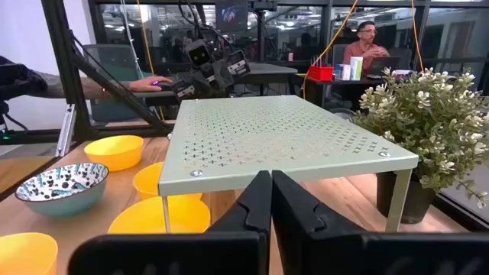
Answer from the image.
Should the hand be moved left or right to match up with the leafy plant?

The leafy plant? right.

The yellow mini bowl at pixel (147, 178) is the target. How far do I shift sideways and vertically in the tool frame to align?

It's 19.4 cm to the left and 16.6 cm down.

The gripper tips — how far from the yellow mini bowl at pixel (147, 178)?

approx 38.7 cm

